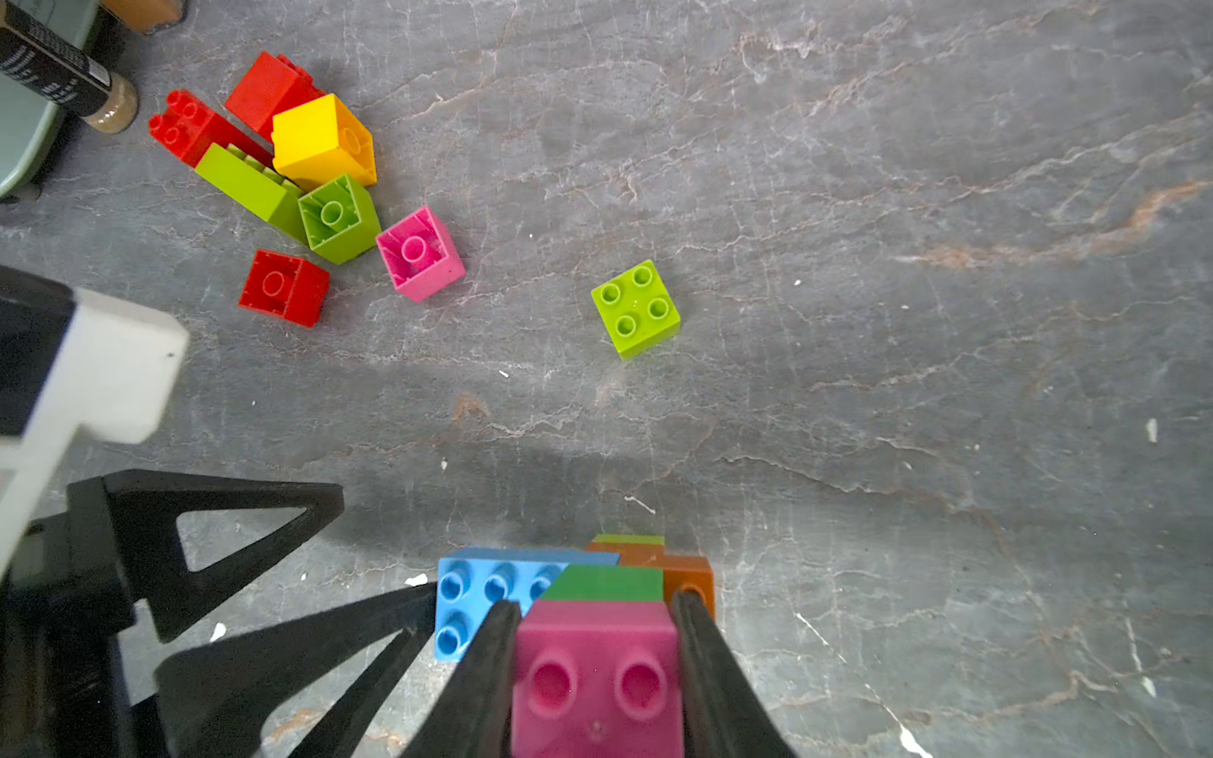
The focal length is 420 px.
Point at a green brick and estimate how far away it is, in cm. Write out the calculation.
Location: (637, 311)
Opposite edges: (619, 276), (654, 344)
Size in pixels = √((654 - 619)² + (344 - 276)²) = 76 px
True size ≈ 3.4 cm
Depth = focal length × true size / size in pixels = 420 × 3.4 / 76 = 18.8 cm
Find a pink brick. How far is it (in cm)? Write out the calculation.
Location: (419, 251)
Opposite edges: (399, 222), (439, 289)
Size in pixels = √((439 - 399)² + (289 - 222)²) = 78 px
True size ≈ 3.9 cm
Depth = focal length × true size / size in pixels = 420 × 3.9 / 78 = 21.0 cm
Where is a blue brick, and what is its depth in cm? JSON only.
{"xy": [482, 575], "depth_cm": 14.7}
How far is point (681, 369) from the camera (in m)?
0.205
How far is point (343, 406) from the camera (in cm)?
23.3
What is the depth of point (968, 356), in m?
0.185
